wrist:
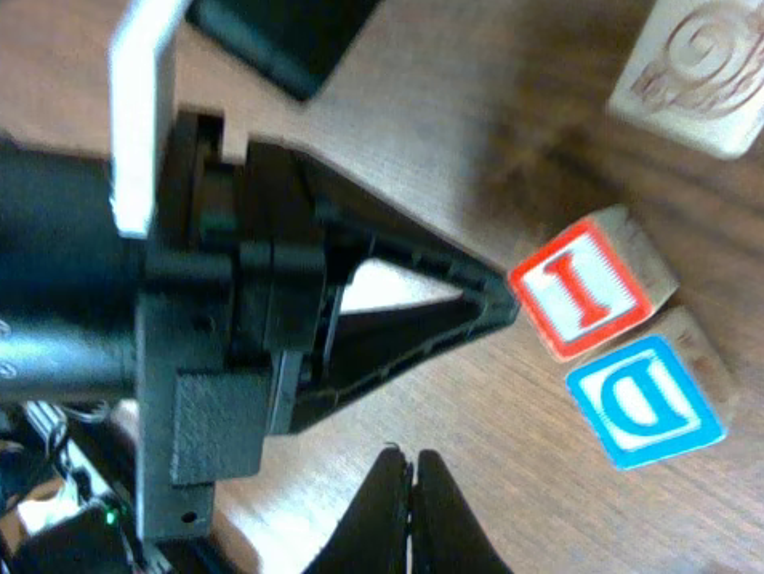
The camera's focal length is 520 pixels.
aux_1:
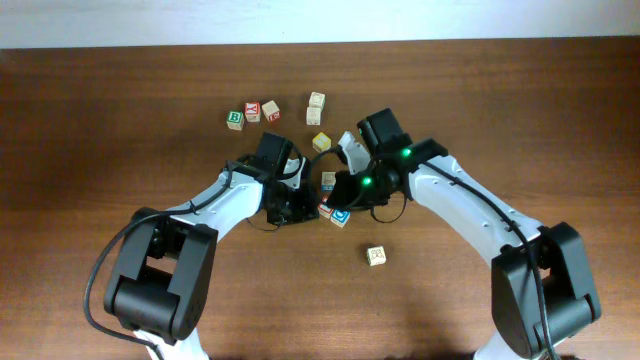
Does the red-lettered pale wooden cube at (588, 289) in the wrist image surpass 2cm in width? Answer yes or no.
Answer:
Yes.
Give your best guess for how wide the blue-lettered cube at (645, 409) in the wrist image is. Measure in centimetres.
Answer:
3.8cm.
